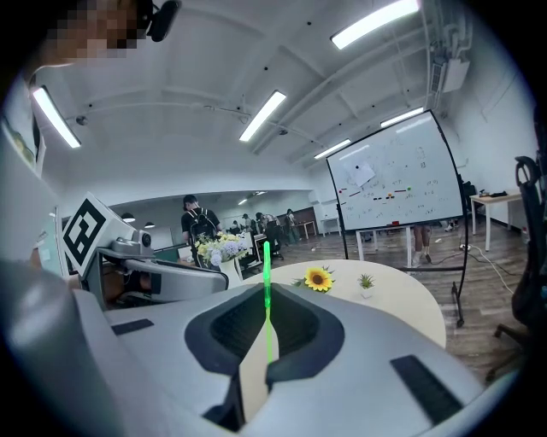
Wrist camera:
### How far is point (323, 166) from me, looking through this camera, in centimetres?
455.6 cm.

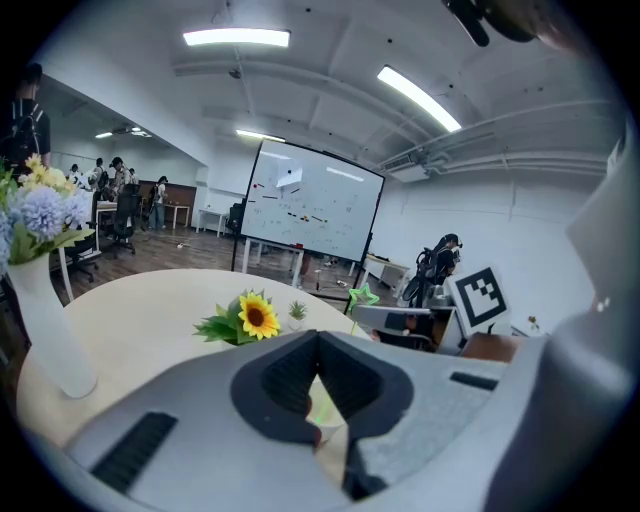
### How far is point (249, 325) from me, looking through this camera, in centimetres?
22.2 cm.

